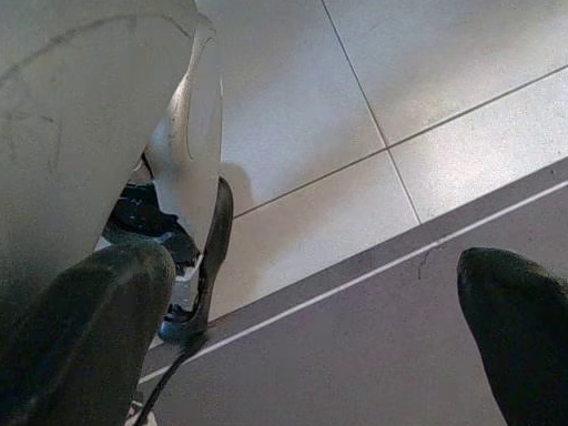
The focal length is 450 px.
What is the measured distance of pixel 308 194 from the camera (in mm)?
615

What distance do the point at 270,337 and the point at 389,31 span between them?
0.45 metres

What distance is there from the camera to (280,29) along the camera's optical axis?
61.2cm

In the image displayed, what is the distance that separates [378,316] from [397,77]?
329 millimetres

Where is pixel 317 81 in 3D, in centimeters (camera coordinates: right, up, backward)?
(4.7, 18.0, -61.7)

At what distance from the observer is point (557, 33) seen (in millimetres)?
615

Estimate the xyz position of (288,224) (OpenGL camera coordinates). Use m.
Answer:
(0.007, -0.016, -0.612)

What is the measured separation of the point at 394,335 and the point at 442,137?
28.3 centimetres

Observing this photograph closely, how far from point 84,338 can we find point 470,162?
0.64 m

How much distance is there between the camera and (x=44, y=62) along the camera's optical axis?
0.09m

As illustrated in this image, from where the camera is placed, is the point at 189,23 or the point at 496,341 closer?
the point at 496,341

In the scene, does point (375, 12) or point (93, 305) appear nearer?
point (93, 305)

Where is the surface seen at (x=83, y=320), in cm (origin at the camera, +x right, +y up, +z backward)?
(-2.9, -1.6, -6.6)

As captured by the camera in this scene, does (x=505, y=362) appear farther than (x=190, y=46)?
No

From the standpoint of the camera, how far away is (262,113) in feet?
2.03

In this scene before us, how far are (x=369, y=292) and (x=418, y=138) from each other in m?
0.23

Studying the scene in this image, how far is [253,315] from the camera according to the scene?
0.63 metres

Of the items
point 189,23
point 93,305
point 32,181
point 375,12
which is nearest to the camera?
point 93,305

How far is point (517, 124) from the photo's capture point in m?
0.63

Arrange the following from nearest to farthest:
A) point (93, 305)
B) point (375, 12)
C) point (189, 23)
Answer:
point (93, 305) < point (189, 23) < point (375, 12)

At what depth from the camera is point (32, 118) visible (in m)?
0.09

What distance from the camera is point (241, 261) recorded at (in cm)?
61.5

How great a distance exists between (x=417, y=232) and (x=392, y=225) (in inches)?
1.63
